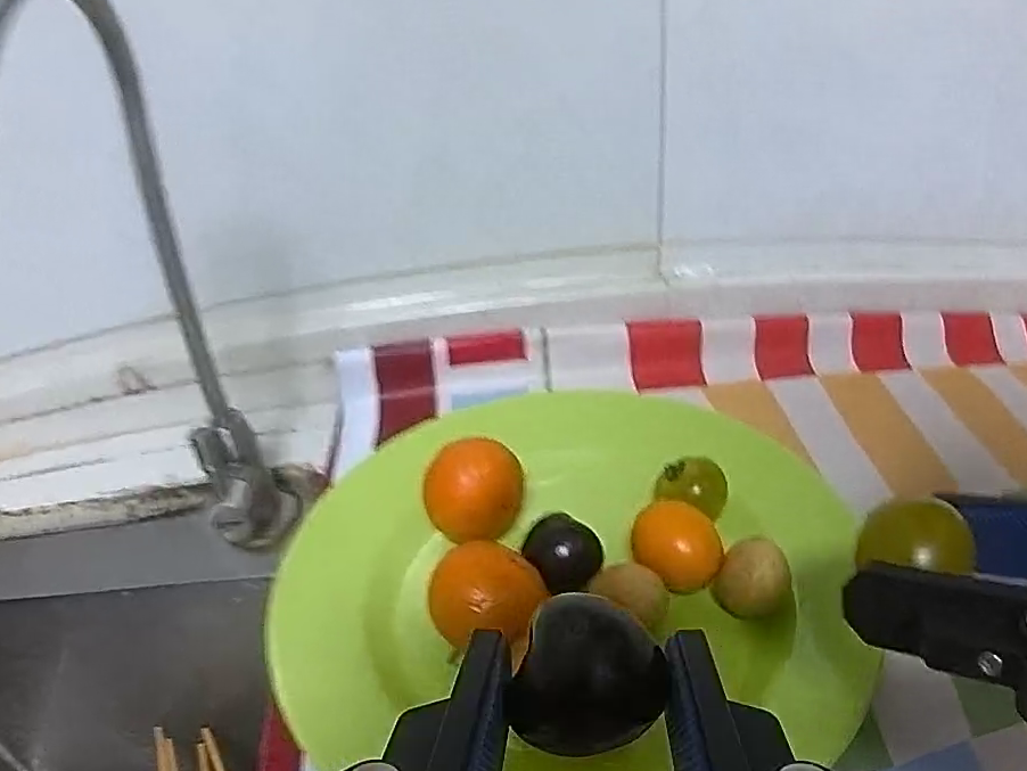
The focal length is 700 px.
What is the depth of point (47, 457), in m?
0.337
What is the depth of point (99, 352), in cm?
33.0
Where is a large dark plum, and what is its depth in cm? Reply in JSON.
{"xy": [586, 689], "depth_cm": 10.3}
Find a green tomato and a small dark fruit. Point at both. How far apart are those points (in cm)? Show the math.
Green tomato: pixel (693, 484), depth ≈ 26.7 cm
Small dark fruit: pixel (563, 552), depth ≈ 24.3 cm
Difference in the image plane ≈ 5.5 cm
Depth difference = 26.7 − 24.3 = 2.4 cm
Distance = √(difference in the image plane² + depth difference²) = √(5.5² + 2.4²) = 6.0 cm
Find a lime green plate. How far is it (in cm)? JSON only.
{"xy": [358, 679], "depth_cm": 21.6}
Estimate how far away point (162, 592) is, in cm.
28.4
